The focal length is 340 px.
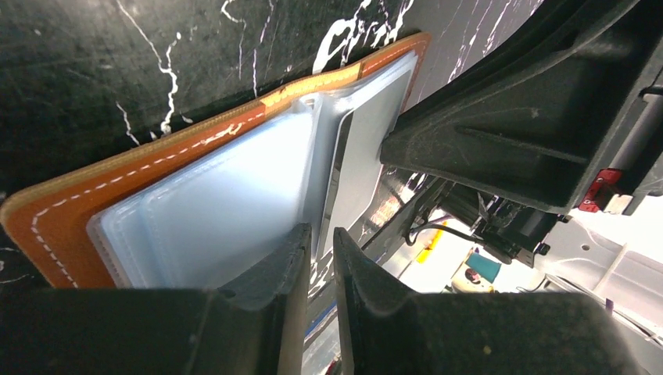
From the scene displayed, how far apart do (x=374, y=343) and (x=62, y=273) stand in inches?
2.63

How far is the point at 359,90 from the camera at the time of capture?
0.117 m

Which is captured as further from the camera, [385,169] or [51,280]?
[385,169]

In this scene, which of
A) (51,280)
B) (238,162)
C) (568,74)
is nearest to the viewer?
(51,280)

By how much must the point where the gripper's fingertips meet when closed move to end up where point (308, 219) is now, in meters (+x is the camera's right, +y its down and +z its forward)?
(-0.005, -0.005, -0.005)

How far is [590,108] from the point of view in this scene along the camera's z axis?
0.124m

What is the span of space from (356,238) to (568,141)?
16.7cm

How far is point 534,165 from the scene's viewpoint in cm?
14.3

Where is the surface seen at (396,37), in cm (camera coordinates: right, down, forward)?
(2.8, -6.1, 13.4)

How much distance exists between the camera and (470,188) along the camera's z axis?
448mm

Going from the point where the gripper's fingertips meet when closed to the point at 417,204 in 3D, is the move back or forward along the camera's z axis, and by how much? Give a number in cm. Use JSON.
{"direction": "forward", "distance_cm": 25.9}

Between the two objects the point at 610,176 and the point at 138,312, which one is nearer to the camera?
the point at 138,312

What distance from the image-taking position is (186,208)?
84mm

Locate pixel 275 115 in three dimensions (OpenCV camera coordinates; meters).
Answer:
(-0.015, -0.022, 0.099)

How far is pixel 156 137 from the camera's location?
0.075 metres

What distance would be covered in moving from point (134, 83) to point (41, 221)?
31 mm

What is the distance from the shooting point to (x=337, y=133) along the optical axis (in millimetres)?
121

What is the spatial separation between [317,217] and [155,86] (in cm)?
9.0

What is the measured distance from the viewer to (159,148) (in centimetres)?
7.4

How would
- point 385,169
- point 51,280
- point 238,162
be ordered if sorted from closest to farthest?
point 51,280
point 238,162
point 385,169

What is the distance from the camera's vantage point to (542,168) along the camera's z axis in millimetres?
143

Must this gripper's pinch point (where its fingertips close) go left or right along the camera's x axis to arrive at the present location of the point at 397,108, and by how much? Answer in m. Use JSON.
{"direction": "right", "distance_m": 0.035}

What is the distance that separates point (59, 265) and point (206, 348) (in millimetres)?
56

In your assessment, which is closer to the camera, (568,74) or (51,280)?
(51,280)

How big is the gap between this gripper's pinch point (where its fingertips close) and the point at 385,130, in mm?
55

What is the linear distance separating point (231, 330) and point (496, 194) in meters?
0.138

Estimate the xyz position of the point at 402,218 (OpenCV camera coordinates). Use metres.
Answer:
(0.087, 0.031, 0.384)
